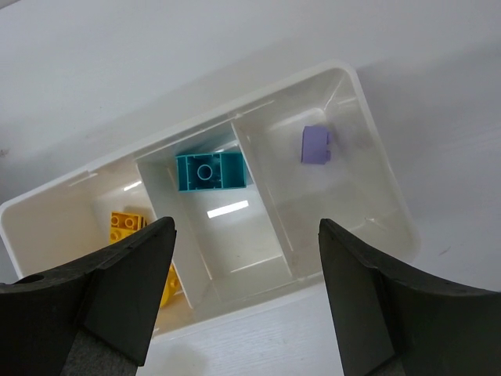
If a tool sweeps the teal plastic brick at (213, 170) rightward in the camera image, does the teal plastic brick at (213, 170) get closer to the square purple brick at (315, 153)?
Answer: yes
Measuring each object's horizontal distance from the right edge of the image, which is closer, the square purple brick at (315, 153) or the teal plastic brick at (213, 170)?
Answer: the square purple brick
